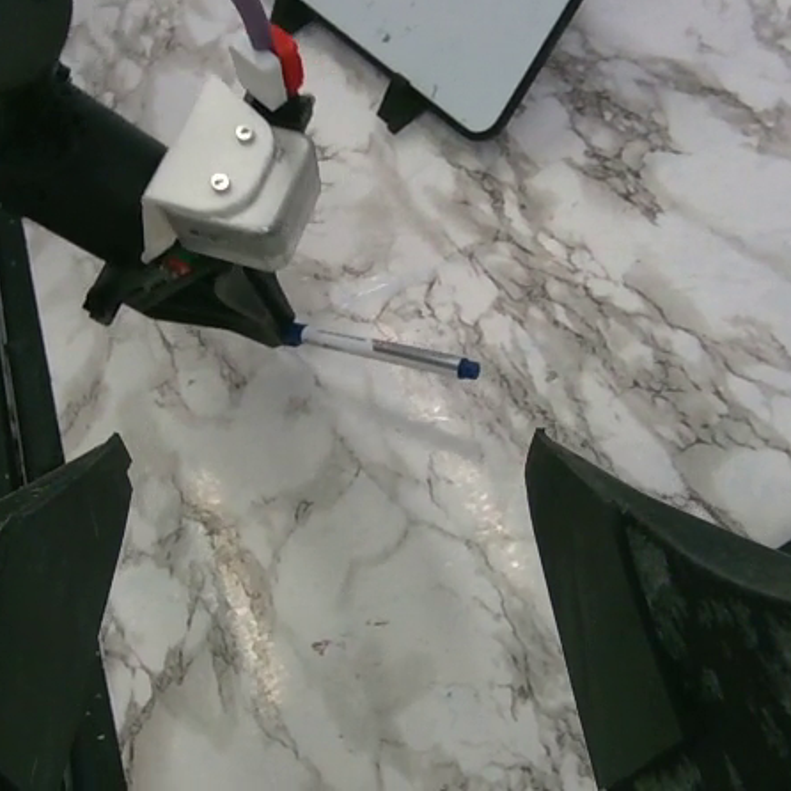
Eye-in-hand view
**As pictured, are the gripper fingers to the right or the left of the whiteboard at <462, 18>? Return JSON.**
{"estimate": "left"}

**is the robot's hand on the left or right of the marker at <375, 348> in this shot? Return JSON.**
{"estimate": "left"}

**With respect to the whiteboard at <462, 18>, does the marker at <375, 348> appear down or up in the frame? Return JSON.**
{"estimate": "down"}

